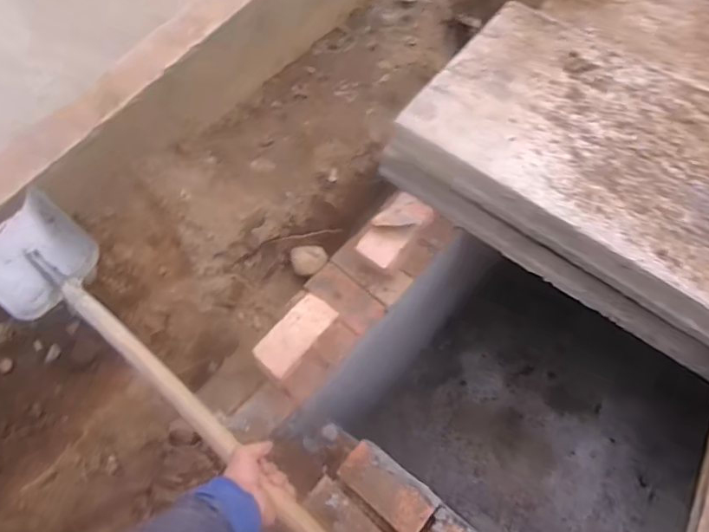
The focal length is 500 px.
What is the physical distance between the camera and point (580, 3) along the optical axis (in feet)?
5.81

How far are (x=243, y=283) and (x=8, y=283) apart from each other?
25.34 inches

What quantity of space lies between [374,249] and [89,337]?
816mm

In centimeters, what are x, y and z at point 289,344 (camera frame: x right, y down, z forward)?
(-17.9, 21.1, 135.2)

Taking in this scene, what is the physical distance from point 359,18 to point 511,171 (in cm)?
90.9

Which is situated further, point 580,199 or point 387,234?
point 387,234

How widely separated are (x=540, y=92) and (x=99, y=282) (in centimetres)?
129.2

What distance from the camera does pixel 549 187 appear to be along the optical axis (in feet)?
4.32

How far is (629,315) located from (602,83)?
0.63m

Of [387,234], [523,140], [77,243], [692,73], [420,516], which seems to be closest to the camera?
[77,243]

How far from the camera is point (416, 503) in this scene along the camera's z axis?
1.24m

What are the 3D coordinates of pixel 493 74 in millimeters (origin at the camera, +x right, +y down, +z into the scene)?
(386, -541, 1463)

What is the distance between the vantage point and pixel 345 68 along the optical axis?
1.72 metres

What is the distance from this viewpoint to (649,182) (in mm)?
1310

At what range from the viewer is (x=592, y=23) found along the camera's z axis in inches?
68.64

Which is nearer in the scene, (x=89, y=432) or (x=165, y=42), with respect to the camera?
(x=89, y=432)

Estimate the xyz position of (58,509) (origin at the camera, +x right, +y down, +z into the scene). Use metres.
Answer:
(-0.661, 0.544, 1.071)

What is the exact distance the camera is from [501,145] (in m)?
1.35

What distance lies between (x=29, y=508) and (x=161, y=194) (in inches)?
32.62

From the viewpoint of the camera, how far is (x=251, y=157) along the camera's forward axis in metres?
1.55

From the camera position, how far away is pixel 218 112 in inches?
60.35

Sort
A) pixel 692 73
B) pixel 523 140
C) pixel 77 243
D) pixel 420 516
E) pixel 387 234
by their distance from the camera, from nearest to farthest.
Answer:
1. pixel 77 243
2. pixel 420 516
3. pixel 523 140
4. pixel 387 234
5. pixel 692 73

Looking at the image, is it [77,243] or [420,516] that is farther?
[420,516]
